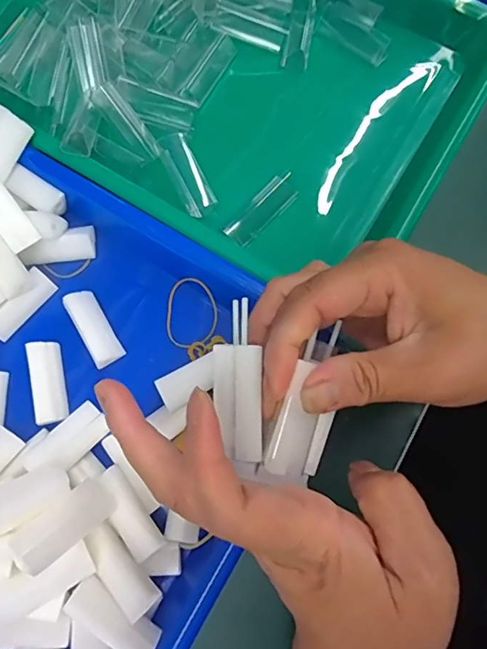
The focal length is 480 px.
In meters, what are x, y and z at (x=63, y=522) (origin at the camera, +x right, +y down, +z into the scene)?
(-0.084, 0.092, 0.224)

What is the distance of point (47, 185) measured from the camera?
283 millimetres

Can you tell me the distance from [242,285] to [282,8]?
0.214 metres

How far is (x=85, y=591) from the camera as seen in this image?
22.8cm

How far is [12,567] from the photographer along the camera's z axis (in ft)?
0.700

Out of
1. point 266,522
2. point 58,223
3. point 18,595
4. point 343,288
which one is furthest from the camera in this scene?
point 58,223

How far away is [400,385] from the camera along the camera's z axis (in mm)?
187

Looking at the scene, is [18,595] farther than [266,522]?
Yes

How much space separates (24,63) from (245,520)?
0.326m

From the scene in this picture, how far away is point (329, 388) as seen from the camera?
185 millimetres

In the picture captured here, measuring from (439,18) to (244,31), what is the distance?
137 millimetres

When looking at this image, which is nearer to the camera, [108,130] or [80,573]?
[80,573]

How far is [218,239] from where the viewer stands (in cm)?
28.2

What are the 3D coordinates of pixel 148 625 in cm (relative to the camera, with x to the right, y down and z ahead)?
(-4.6, 14.3, 23.4)

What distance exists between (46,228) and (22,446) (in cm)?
12.4

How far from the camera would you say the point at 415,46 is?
34.0 centimetres

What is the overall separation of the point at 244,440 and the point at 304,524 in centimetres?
4.2

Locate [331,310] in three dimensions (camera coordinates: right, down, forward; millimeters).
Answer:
(34, -6, 187)

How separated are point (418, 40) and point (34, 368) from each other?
1.125 ft

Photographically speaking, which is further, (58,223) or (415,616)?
(58,223)

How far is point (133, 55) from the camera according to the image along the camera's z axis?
1.041 ft

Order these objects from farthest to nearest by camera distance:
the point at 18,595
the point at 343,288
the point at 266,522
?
the point at 18,595 → the point at 343,288 → the point at 266,522

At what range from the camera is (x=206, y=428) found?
0.154 m
